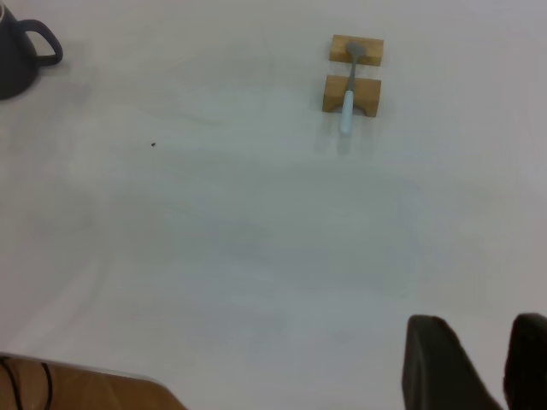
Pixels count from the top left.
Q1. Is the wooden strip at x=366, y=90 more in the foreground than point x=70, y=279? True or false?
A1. False

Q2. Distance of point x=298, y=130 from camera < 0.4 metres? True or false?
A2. False

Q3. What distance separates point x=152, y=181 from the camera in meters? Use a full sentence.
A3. From the lens, point x=152, y=181 is about 0.560 metres away.

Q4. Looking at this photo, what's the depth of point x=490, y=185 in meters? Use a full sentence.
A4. In this image, the depth of point x=490, y=185 is roughly 0.553 metres.

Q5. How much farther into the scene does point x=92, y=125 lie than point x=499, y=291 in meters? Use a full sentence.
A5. The additional distance from the camera to point x=92, y=125, beyond point x=499, y=291, is 0.101 metres.

